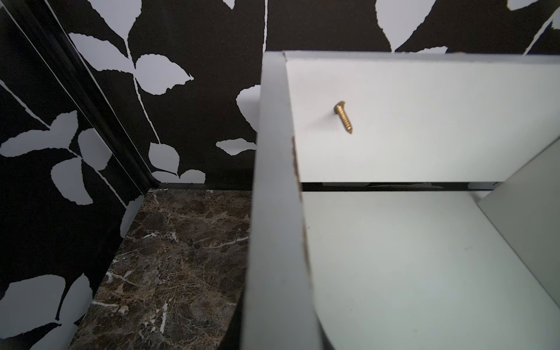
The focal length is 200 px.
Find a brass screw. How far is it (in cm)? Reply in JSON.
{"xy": [339, 108], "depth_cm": 11.3}
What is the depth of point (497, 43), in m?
0.296
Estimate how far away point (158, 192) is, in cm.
48.4
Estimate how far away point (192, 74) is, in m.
0.333
